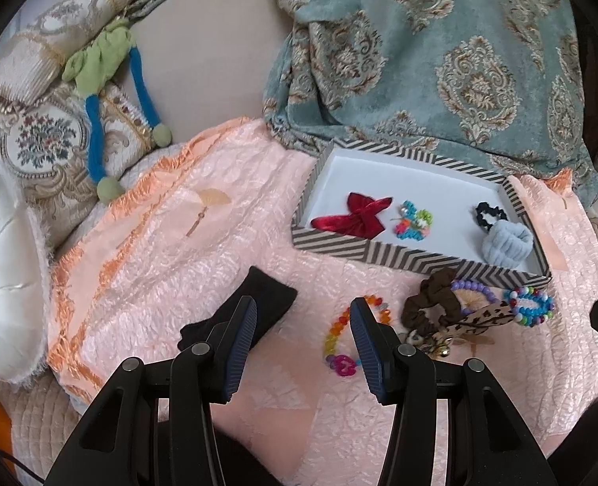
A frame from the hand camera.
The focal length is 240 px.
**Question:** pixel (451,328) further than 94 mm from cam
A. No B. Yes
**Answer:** B.

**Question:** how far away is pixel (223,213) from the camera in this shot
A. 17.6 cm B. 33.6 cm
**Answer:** B.

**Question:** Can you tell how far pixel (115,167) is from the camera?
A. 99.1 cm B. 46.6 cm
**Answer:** B.

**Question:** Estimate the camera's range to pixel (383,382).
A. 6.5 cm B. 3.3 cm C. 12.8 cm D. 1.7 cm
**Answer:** A.

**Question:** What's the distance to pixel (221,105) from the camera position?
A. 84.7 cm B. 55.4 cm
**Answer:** B.

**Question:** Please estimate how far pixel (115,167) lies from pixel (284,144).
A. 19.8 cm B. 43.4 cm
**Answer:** B.

